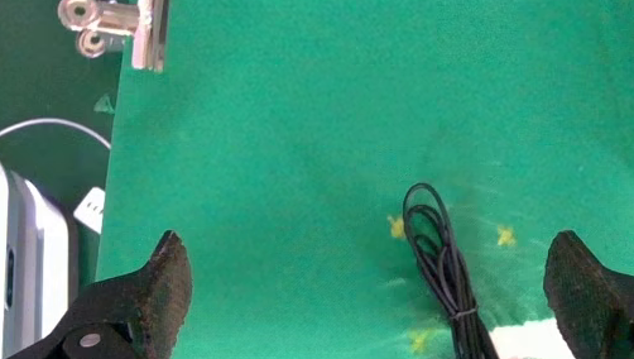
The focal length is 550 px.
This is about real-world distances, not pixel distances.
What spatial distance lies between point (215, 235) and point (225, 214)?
0.56 inches

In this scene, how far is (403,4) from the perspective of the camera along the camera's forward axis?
39.0cm

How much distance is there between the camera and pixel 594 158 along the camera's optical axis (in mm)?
357

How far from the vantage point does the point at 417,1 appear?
391mm

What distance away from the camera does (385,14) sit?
15.18 inches

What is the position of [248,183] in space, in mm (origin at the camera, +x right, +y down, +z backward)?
(-42, 3, -337)

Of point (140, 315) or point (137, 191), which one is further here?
point (137, 191)

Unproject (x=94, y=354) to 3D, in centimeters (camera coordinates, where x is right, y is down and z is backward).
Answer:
(-3.9, 3.1, -9.5)

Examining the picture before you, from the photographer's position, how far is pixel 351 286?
319 millimetres

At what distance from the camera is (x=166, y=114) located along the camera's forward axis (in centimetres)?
35.0

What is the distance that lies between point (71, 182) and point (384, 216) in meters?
0.933

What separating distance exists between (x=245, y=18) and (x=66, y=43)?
3.207ft

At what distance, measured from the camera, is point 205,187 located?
0.335 metres

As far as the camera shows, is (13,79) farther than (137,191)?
Yes

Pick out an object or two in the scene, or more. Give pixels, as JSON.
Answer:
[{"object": "thin cable", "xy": [460, 306]}]

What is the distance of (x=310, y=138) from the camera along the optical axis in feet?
1.147

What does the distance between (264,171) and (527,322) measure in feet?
0.594
